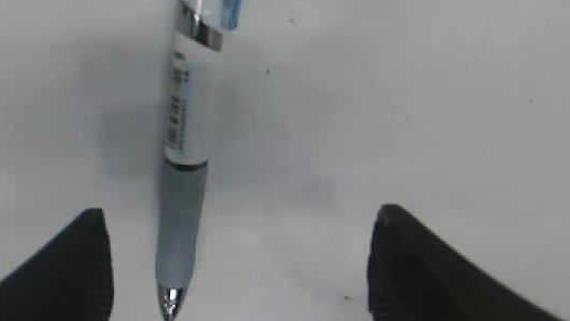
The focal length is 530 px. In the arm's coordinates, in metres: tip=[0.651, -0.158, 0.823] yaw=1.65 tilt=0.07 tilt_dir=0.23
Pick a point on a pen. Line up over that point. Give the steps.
Pen: at (189, 120)
Spot straight below the gripper: (234, 143)
Error right in the picture ~ -0.012 m
Error up in the picture ~ 0.013 m
Picture right, in the arm's axes = (cos(yaw), sin(yaw)) = (cos(1.65), sin(1.65)) = (-0.079, 0.997)
Picture up, in the arm's axes = (-sin(yaw), cos(yaw)) = (-0.997, -0.079)
Move = error right * picture right + error up * picture up = -0.012 * (-0.079, 0.997) + 0.013 * (-0.997, -0.079) = (-0.012, -0.013) m
Goal = tip + move = (0.651, -0.158) + (-0.012, -0.013) = (0.639, -0.171) m
Length of the move = sqrt((-0.012)**2 + (-0.013)**2) = 0.018 m
Lined up before the move (within 0.02 m)? 0.018 < 0.02, so yes
